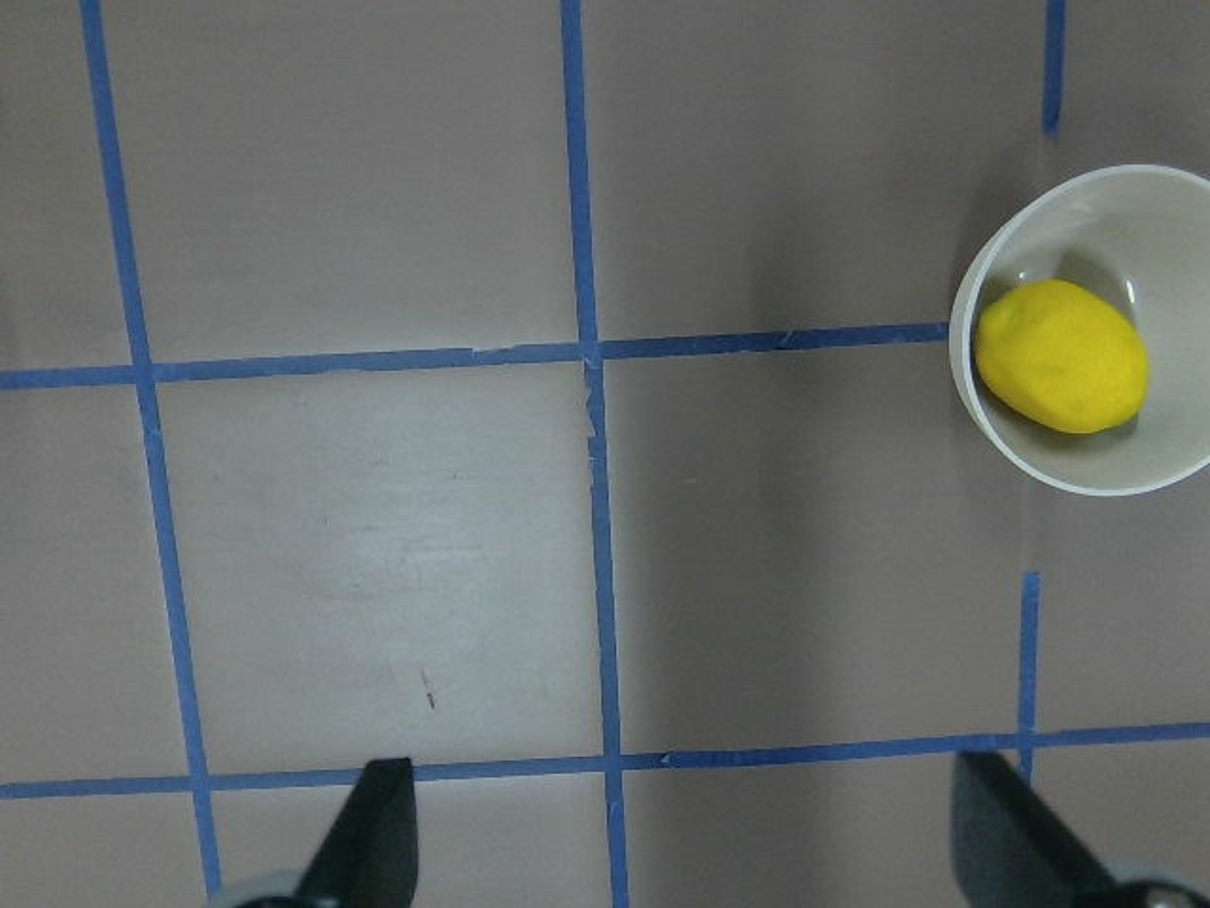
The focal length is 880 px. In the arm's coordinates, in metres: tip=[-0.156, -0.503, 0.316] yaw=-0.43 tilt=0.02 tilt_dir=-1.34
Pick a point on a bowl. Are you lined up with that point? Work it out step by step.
Bowl: pixel (1176, 454)
Spot straight below the gripper: (627, 483)
Gap right in the image ≈ 0.264 m
Gap up in the image ≈ 0.018 m
Image right, in the arm's axes = (cos(yaw), sin(yaw)) = (cos(-0.43), sin(-0.43)) = (0.909, -0.417)
Image up, in the arm's axes = (-sin(yaw), cos(yaw)) = (0.417, 0.909)
Move = gap right × image right + gap up × image up = 0.264 × (0.909, -0.417) + 0.018 × (0.417, 0.909) = (0.247, -0.094) m
Goal = tip + move = (-0.156, -0.503) + (0.247, -0.094) = (0.091, -0.597) m
Distance to move = √(0.247² + (-0.094)²) = 0.264 m
Lined up (within 0.02 m)? 0.264 ≥ 0.02, so no
